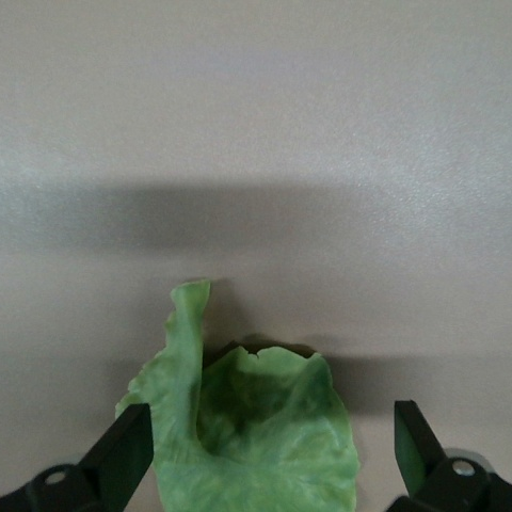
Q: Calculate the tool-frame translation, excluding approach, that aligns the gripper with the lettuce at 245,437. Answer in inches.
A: Left 0.5 in, down 0.8 in
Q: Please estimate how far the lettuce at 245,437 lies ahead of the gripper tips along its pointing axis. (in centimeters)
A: 1.4 cm
